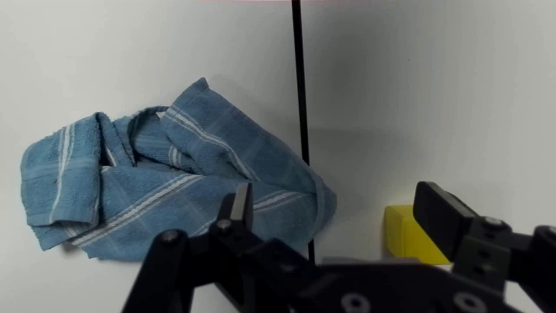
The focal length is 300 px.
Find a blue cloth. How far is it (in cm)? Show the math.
Position in the image: (147, 204)
Edges: (21, 178), (304, 162)
Size in pixels = sqrt((304 - 21)**2 + (178 - 162)**2) = 283 px
Actual size ~ 30.3 cm
Depth = focal length * actual size / size in pixels = 300 * 30.3 / 283 = 32.1 cm
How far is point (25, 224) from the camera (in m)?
0.368
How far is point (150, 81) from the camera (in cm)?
34.6
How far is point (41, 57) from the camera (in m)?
0.349
